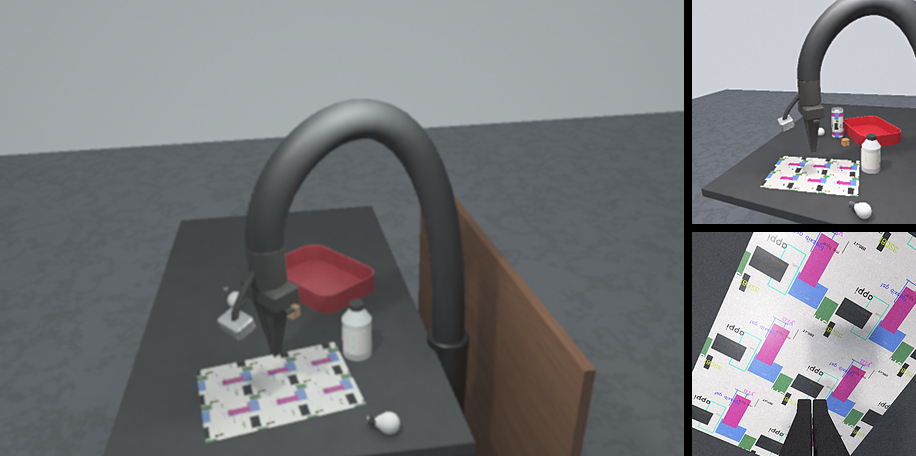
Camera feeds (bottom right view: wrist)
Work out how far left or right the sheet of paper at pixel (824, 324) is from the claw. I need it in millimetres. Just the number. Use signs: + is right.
+13
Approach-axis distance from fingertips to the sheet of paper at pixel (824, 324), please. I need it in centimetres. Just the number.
8.3
